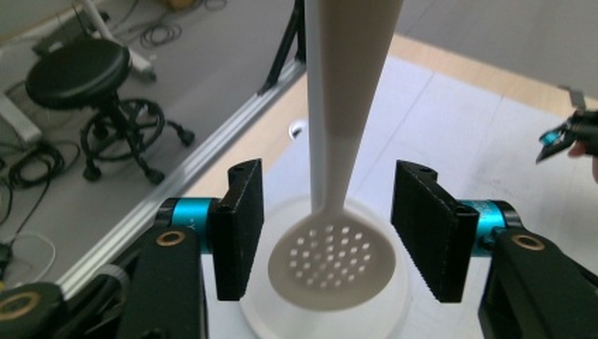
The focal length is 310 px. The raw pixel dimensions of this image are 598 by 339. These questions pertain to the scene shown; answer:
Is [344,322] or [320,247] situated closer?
[320,247]

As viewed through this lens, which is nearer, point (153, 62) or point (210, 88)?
point (210, 88)

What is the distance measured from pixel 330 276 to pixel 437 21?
193.1 cm

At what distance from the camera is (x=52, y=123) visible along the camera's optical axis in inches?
58.23

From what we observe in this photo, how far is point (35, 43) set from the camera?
1842 millimetres

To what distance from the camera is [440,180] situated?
451mm

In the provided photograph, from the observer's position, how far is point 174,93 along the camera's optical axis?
5.000 ft

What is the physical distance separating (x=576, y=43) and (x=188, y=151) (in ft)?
6.680

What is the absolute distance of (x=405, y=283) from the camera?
0.361m

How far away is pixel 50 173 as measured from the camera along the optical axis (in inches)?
51.46

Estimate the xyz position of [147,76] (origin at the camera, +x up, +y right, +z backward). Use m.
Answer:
(0.478, -0.784, -1.572)

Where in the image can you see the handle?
(344, 106)

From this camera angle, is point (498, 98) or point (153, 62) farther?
point (153, 62)

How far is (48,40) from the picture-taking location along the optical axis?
185.0 centimetres

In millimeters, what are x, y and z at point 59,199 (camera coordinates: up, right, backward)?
(-123, -978, -1240)

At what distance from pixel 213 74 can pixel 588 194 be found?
154.8cm

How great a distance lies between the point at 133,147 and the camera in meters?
1.190

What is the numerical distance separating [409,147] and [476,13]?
178.2cm
